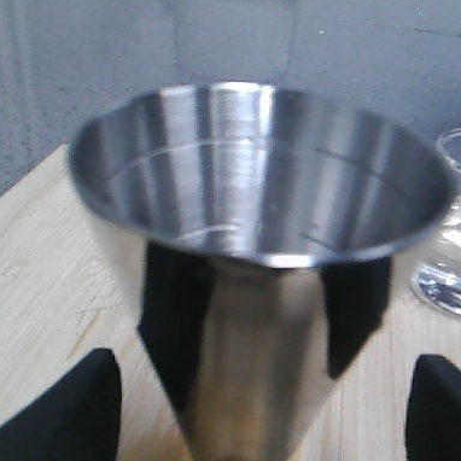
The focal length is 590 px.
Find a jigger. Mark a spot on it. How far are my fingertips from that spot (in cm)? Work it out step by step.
Where the fingertips would meet: pixel (267, 392), depth ≈ 11.6 cm
Jigger: pixel (264, 214), depth ≈ 9.6 cm
Forward = object depth - fingertip depth = 9.6 - 11.6 = -2.0 cm
Right of the fingertips ≈ 0.0 cm
Down from the fingertips ≈ -3.4 cm
Distance = √(forward² + right² + down²) = √((-2.0)² + 0.0² + (-3.4)²) = 3.9 cm
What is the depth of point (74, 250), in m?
0.24
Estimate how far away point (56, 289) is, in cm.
22.1
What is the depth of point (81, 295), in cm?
21.9
